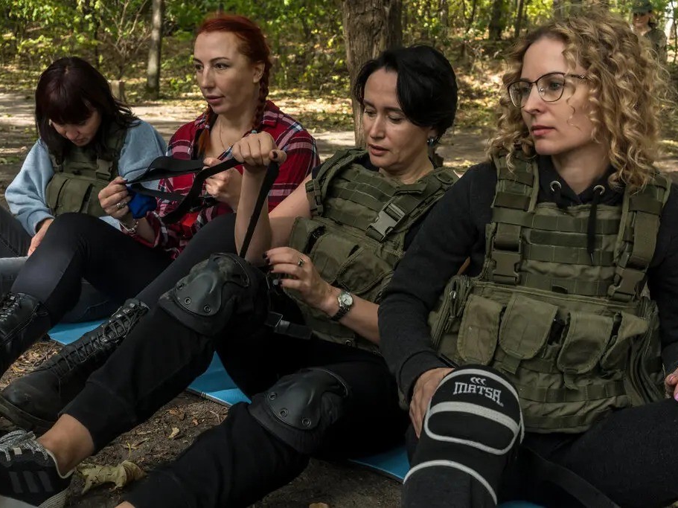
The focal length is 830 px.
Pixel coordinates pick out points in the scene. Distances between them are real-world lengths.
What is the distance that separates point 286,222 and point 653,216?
126cm

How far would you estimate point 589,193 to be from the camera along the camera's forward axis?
217cm

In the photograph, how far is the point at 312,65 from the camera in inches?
599

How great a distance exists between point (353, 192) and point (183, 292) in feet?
2.42

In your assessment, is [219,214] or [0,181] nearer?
[219,214]

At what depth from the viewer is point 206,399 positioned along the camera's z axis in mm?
3141

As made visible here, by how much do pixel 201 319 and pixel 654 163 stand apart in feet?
4.14

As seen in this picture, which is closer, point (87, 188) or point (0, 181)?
point (87, 188)

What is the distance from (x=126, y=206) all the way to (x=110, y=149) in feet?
1.71

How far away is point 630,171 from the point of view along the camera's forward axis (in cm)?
210

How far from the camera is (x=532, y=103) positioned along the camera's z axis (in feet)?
6.90

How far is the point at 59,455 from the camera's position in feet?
6.87

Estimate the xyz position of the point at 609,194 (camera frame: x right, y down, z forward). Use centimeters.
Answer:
(70, -15, 215)

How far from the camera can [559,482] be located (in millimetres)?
2040

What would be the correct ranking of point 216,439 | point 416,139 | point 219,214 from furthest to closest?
point 219,214 → point 416,139 → point 216,439

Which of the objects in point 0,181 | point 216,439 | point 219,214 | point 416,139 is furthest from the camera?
point 0,181

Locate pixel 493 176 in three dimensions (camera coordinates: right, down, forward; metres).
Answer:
(0.41, -0.21, 2.22)

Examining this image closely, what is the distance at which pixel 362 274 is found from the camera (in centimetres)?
259

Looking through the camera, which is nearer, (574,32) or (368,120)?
(574,32)

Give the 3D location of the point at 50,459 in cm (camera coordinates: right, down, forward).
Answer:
(-72, 51, 207)

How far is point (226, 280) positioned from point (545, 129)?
3.06 ft

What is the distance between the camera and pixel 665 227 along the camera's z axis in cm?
212

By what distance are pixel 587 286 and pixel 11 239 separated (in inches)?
105
